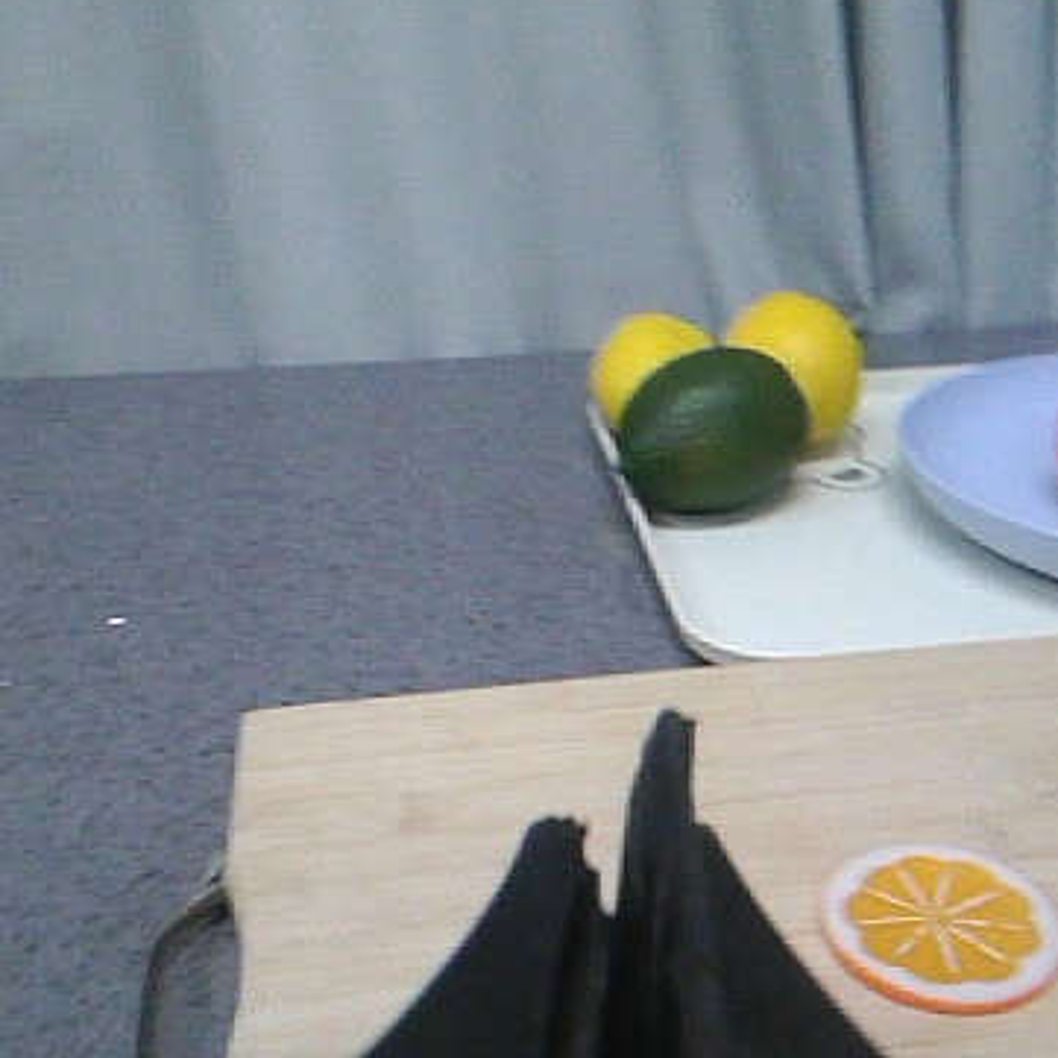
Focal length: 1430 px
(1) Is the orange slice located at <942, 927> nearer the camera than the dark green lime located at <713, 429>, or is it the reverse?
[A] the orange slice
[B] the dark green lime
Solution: [A]
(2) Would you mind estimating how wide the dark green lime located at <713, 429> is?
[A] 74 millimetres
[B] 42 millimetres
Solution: [A]
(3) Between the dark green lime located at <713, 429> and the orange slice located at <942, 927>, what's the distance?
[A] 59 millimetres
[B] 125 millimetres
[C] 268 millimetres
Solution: [C]
